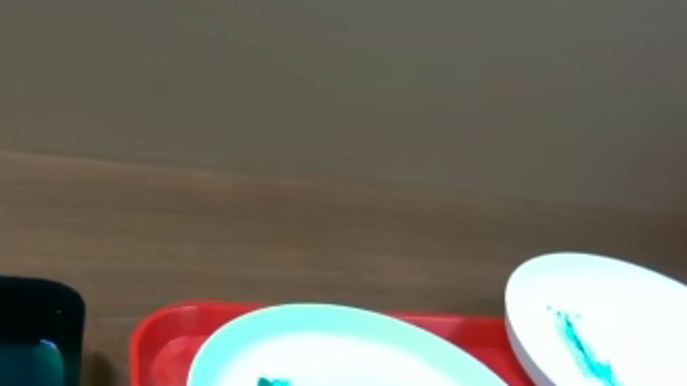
Under 90 cm from the camera, the spot at pixel [417, 158]? -> Yes.
Under 31 cm from the camera, the spot at pixel [294, 185]? -> No.
Under 27 cm from the camera, the spot at pixel [287, 175]? -> No.
Under 35 cm from the camera, the spot at pixel [589, 156]? -> No.
Under 50 cm from the camera, the spot at pixel [47, 326]? -> Yes.
Under 84 cm from the camera, the spot at pixel [597, 372]? -> Yes.
How far does the camera sit from the spot at pixel [461, 49]? -> About 64.8 cm.
